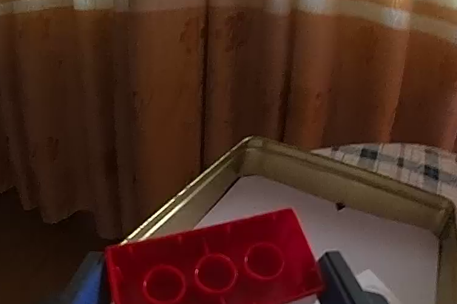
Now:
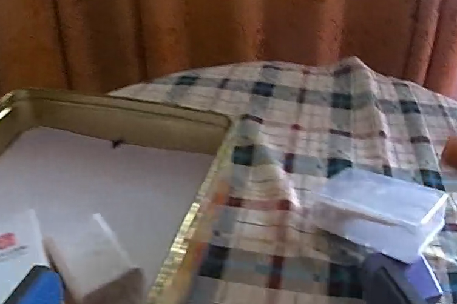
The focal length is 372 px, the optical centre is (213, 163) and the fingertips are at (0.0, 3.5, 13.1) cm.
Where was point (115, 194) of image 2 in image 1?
[356, 253]
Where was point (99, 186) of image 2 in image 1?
[342, 245]
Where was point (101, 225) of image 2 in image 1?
[376, 281]
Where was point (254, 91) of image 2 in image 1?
[425, 173]
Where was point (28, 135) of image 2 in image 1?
[246, 182]
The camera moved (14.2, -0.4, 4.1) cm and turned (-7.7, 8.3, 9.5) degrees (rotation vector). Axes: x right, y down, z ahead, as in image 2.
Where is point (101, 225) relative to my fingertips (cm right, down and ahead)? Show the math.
Same point in image 1: (376, 281)
Lens distortion: too large to triangulate
Estimated depth: about 19.4 cm
Right of the camera: about -6.1 cm
Down from the camera: about 3.4 cm
From the fingertips = (right, down, depth) - fingertips = (-6.1, 3.4, 19.4) - (0.0, 3.5, 13.1) = (-6.1, -0.1, 6.3) cm
Between the fingers? no
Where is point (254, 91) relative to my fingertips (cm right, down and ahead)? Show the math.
Same point in image 1: (425, 173)
Lens distortion: too large to triangulate
Estimated depth: about 36.8 cm
Right of the camera: about 4.2 cm
Down from the camera: about -7.3 cm
From the fingertips = (right, down, depth) - fingertips = (4.2, -7.3, 36.8) - (0.0, 3.5, 13.1) = (4.2, -10.8, 23.7) cm
Between the fingers? no
